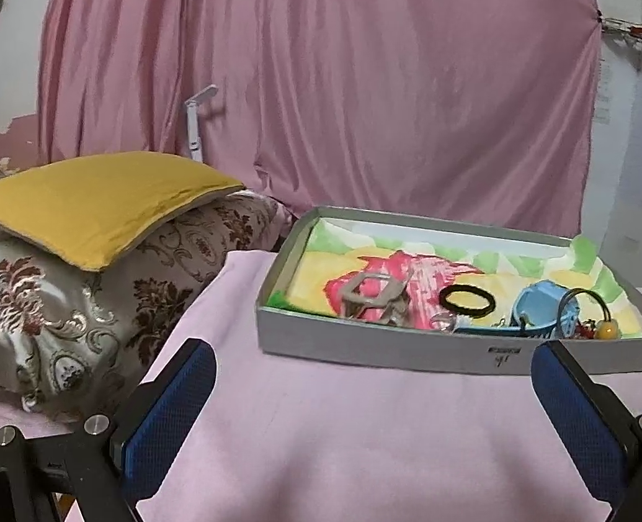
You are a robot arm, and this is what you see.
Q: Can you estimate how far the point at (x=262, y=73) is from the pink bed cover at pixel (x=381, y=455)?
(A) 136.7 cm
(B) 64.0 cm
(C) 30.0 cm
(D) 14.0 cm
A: (A) 136.7 cm
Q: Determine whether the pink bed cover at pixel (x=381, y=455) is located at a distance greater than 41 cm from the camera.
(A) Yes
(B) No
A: (B) No
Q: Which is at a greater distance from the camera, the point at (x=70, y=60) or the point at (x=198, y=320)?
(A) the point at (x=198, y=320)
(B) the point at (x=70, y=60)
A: (B) the point at (x=70, y=60)
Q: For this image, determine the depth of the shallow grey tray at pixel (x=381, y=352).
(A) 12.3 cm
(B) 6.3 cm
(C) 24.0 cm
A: (C) 24.0 cm
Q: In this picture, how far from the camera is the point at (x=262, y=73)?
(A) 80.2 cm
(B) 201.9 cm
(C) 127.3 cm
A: (C) 127.3 cm
